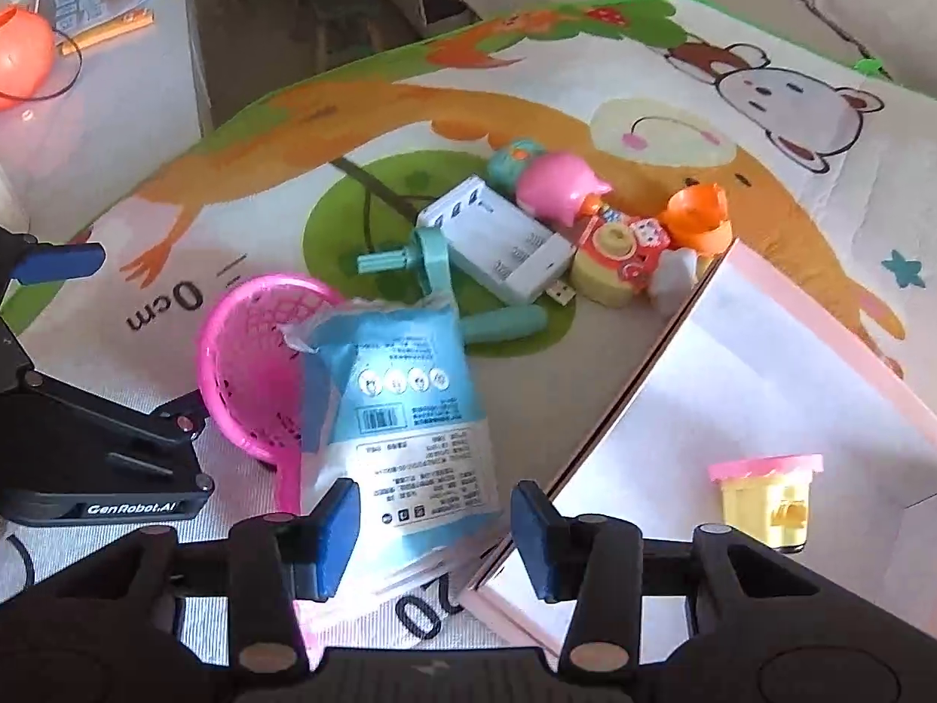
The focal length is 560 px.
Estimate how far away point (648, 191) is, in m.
0.34
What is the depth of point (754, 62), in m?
0.54
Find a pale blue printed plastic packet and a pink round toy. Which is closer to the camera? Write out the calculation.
Pale blue printed plastic packet: at (390, 409), depth ≈ 21.0 cm
Pink round toy: at (558, 184), depth ≈ 29.7 cm
Compare the depths: 21.0 < 29.7
Answer: pale blue printed plastic packet
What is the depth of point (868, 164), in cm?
41.8
